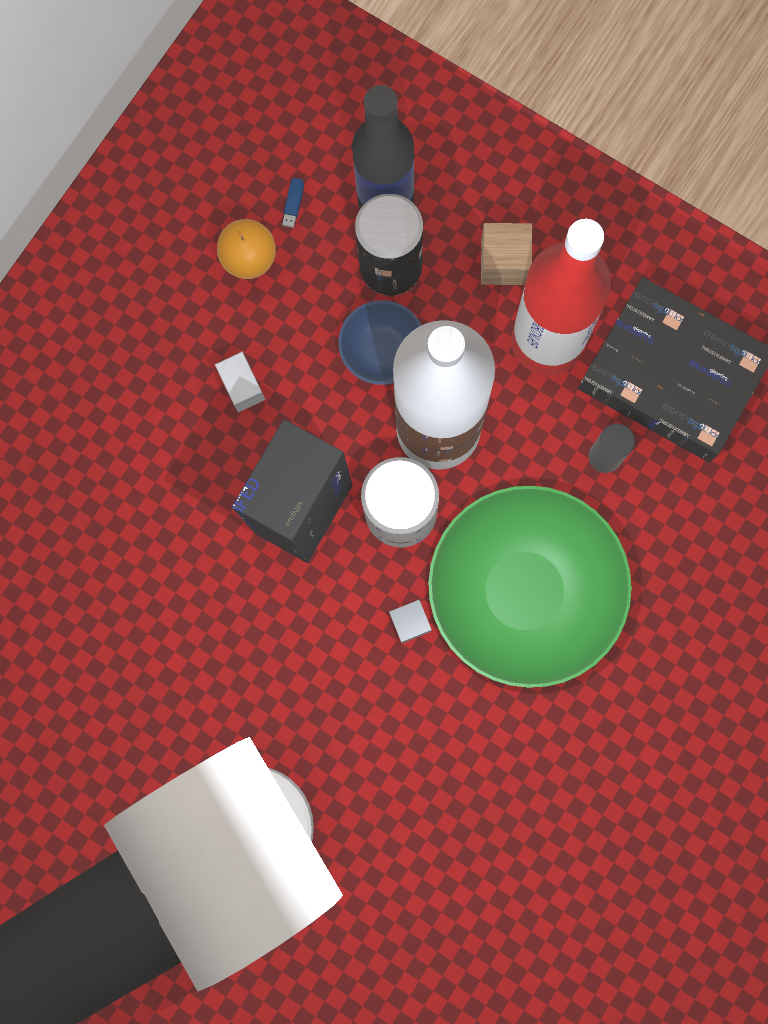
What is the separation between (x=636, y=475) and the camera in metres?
1.327

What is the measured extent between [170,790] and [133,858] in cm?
4.5

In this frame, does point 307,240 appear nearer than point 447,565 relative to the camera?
No

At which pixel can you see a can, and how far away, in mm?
(389,244), 1244 mm

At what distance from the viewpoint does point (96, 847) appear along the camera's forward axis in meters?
1.282

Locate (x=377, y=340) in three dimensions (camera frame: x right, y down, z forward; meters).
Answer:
(-0.007, -0.180, 1.351)

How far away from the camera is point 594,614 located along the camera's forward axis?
1.288 metres

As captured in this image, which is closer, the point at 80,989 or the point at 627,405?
the point at 80,989

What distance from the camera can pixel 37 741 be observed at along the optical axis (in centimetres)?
129.9

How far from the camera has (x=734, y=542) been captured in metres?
1.315

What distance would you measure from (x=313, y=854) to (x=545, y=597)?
2.122 ft

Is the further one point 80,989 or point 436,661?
point 436,661

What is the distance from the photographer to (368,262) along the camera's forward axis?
4.197 ft

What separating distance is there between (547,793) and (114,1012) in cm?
47.6

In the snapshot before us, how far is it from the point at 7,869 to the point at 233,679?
29.1 centimetres

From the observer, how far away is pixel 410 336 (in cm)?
110.7

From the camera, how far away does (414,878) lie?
127.1cm

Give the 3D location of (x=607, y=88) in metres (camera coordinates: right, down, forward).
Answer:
(0.402, -0.763, 2.314)
